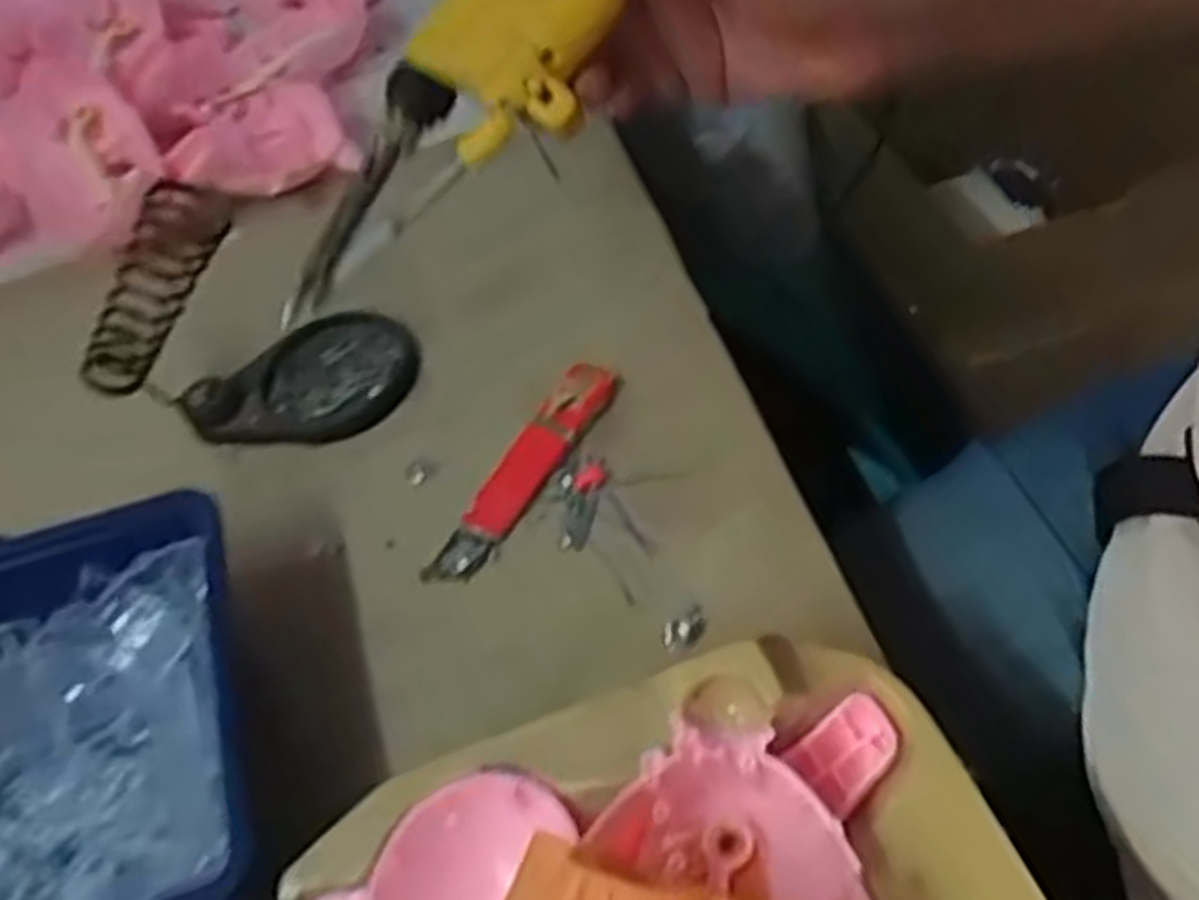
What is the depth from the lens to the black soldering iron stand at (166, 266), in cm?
41.2
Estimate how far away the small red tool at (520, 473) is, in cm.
40.6
